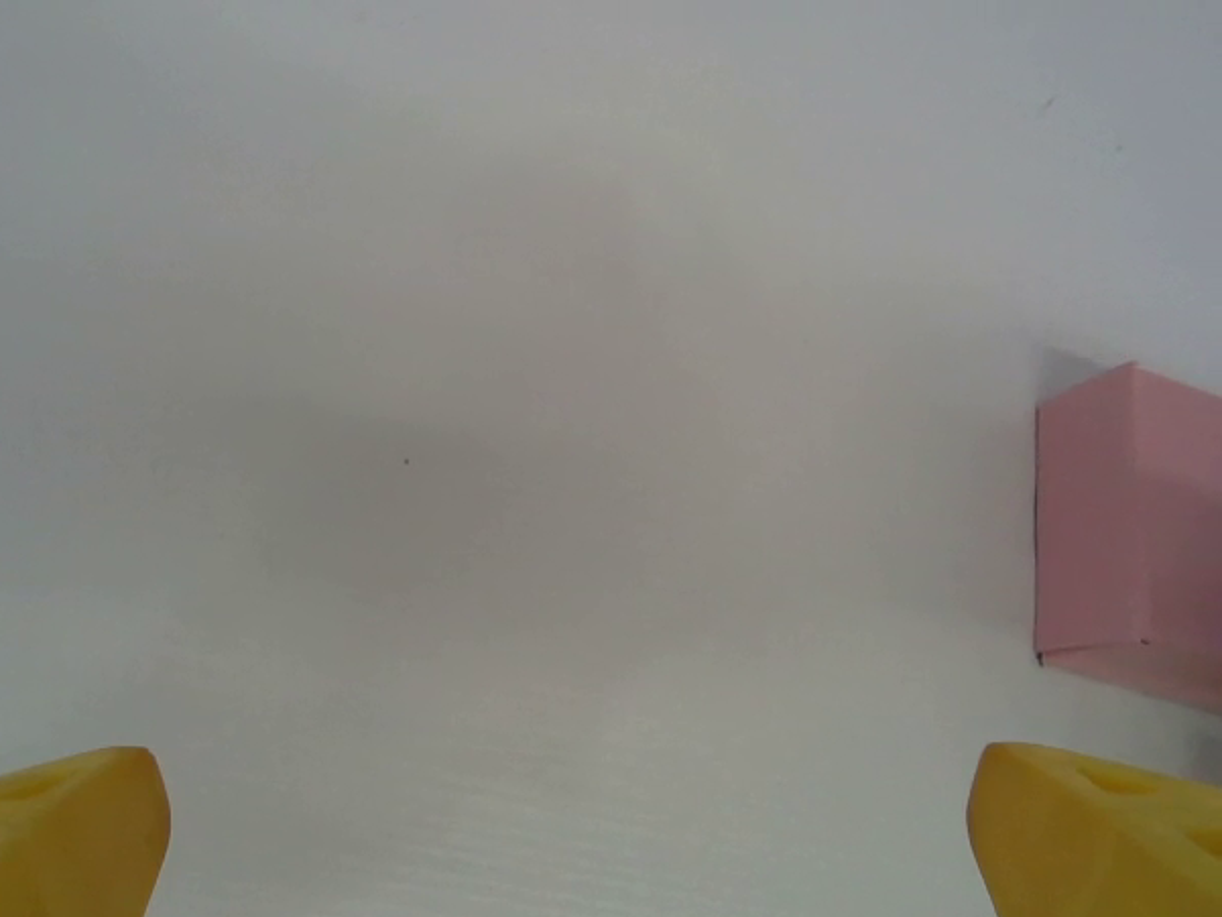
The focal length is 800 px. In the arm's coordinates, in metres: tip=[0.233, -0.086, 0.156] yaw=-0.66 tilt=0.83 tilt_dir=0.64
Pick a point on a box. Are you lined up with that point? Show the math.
Box: pixel (1131, 529)
Spot straight below the gripper: (439, 771)
Gap right in the picture ≈ 0.216 m
Gap up in the picture ≈ 0.074 m
Picture right, in the arm's axes = (cos(yaw), sin(yaw)) = (cos(-0.66), sin(-0.66)) = (0.790, -0.613)
Picture up, in the arm's axes = (-sin(yaw), cos(yaw)) = (0.613, 0.790)
Move = gap right × picture right + gap up × picture up = 0.216 × (0.790, -0.613) + 0.074 × (0.613, 0.790) = (0.216, -0.074) m
Goal = tip + move = (0.233, -0.086) + (0.216, -0.074) = (0.449, -0.160) m
Distance to move = √(0.216² + (-0.074)²) = 0.228 m
Lined up (within 0.02 m)? 0.228 ≥ 0.02, so no
